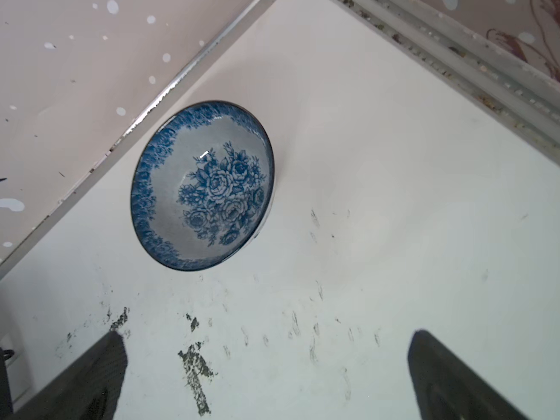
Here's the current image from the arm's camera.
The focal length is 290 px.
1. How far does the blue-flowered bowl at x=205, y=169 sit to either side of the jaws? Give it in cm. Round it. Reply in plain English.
6 centimeters to the left.
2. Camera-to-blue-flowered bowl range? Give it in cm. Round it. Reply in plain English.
Approximately 26 centimeters.
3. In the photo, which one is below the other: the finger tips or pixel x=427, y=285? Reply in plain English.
The finger tips appear below pixel x=427, y=285 in the photo.
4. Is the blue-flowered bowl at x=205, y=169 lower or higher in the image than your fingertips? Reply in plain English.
In the image, the blue-flowered bowl at x=205, y=169 appears higher than the fingertips.
